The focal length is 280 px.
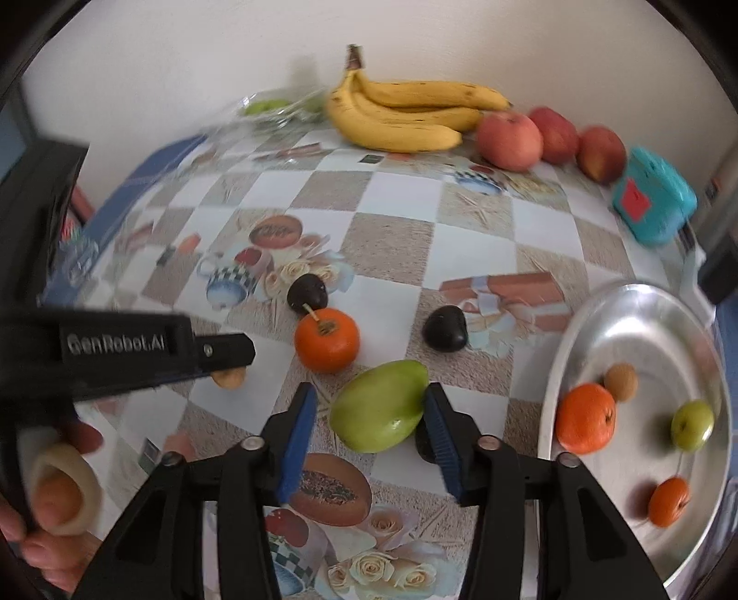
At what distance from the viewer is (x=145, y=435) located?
0.150 metres

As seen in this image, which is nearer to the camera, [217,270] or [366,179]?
[217,270]

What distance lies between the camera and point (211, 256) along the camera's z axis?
0.227 meters

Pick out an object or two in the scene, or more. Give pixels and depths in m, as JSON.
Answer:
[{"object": "tablecloth", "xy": [397, 240], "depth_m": 0.206}]

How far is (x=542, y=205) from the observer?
0.706 ft

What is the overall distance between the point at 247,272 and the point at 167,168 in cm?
40.4

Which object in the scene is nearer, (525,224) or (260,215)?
(525,224)

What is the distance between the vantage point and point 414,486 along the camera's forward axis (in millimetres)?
128

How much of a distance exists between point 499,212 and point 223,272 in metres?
0.242

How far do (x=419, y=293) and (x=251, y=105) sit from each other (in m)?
0.461

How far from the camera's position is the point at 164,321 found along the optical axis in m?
0.071

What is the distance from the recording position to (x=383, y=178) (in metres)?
0.245

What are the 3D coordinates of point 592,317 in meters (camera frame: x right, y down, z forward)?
(0.136, 0.000, 0.132)

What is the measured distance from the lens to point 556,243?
19.2cm

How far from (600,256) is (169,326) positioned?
0.965ft

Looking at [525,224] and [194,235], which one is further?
[194,235]

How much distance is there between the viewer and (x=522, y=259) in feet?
0.615

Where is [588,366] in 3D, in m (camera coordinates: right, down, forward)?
(0.143, 0.032, 0.140)
